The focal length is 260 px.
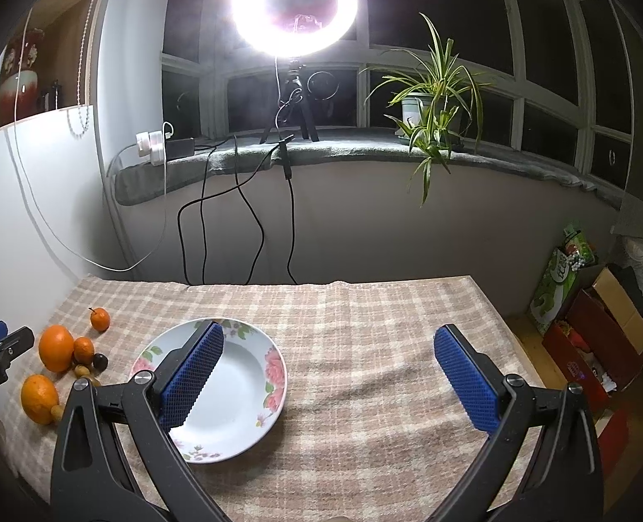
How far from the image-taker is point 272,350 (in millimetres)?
248

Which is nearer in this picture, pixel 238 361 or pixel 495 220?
pixel 238 361

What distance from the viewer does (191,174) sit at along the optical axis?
0.431 m

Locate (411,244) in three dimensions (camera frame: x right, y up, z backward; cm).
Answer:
(18.4, 3.4, -49.7)

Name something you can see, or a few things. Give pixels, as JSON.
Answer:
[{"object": "potted plant", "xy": [429, 102]}]

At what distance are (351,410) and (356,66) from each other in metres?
1.206

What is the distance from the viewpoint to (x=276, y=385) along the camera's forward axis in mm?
217

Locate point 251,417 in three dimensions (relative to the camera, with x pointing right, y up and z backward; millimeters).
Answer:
(-64, -144, -196)

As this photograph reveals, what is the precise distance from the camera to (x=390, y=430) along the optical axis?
0.191 m

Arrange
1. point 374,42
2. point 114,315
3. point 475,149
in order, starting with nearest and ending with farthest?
1. point 114,315
2. point 475,149
3. point 374,42

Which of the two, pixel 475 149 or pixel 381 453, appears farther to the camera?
pixel 475 149

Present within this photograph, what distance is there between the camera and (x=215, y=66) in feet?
2.857

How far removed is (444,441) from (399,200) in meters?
0.400

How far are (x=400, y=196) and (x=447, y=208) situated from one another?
10.5 cm

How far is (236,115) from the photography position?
1049mm

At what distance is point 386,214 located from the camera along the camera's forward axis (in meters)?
0.467

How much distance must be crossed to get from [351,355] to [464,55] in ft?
4.531

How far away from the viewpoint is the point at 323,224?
0.482 meters
